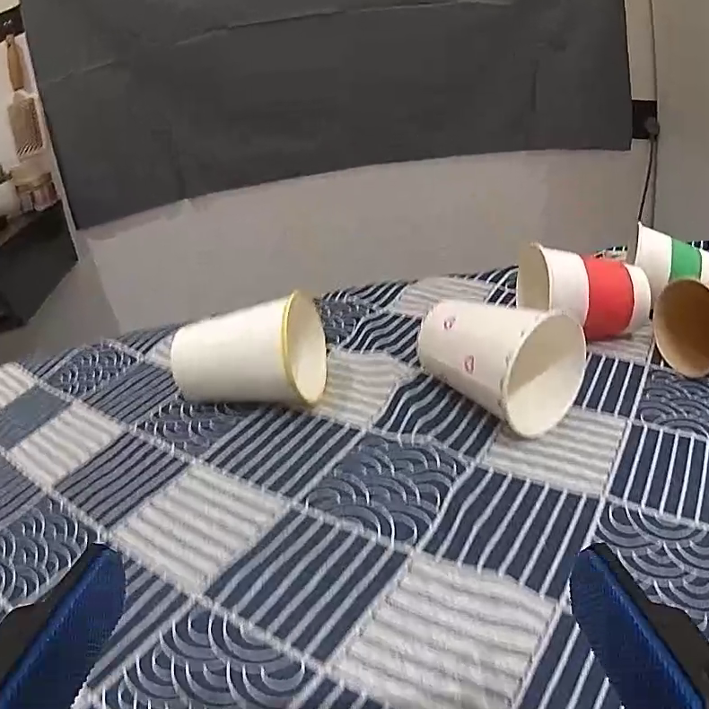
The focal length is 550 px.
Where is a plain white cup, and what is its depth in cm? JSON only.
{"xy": [249, 351], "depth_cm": 33.5}
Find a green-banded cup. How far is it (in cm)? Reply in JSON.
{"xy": [681, 259], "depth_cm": 37.5}
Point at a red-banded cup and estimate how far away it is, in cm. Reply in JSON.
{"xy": [587, 291], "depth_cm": 35.6}
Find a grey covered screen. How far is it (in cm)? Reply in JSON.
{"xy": [320, 35], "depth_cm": 82.8}
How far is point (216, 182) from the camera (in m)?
0.958
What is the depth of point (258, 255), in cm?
105.1
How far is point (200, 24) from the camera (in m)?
0.790
